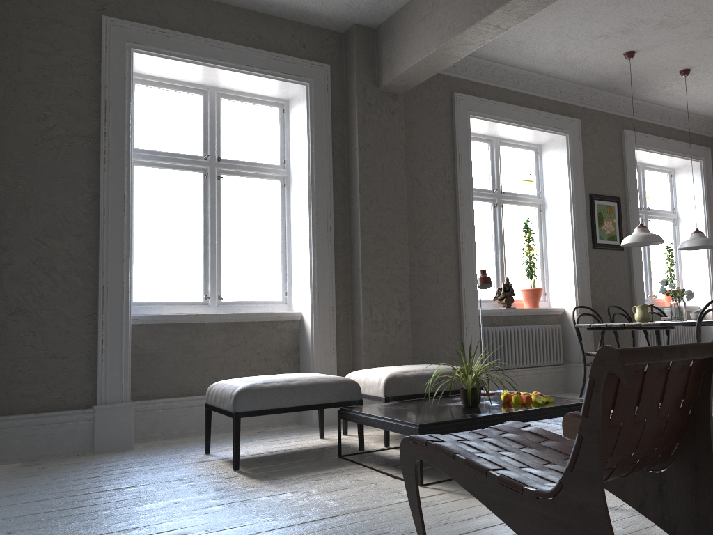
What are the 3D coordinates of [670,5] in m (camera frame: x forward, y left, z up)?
(5.04, -2.34, 2.14)

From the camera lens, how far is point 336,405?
3760mm

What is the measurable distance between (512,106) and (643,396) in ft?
16.6

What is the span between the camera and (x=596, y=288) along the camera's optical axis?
675 cm

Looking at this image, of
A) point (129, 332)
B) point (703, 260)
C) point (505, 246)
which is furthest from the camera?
point (505, 246)

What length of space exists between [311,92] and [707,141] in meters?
5.77

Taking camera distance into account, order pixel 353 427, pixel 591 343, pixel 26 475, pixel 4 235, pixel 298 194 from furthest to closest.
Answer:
1. pixel 591 343
2. pixel 298 194
3. pixel 353 427
4. pixel 4 235
5. pixel 26 475

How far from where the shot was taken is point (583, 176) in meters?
6.81

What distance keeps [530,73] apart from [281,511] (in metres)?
5.13

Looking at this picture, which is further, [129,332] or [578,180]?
[578,180]

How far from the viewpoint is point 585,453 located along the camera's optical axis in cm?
156

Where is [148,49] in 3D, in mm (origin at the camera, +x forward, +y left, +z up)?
(4430, 1684, 1568)

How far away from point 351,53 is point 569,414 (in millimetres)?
3664

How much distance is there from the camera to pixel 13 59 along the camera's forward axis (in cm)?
400

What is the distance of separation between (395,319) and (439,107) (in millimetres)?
2113

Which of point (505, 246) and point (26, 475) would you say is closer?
point (26, 475)

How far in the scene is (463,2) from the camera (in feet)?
14.0

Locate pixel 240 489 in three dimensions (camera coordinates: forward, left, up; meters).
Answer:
(3.02, 0.70, -1.08)

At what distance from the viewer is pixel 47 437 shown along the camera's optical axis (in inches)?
153

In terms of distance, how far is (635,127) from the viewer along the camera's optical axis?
7.38 metres

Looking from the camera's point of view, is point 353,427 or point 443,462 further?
point 353,427

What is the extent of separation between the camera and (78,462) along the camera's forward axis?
147 inches

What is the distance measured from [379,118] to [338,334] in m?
1.84
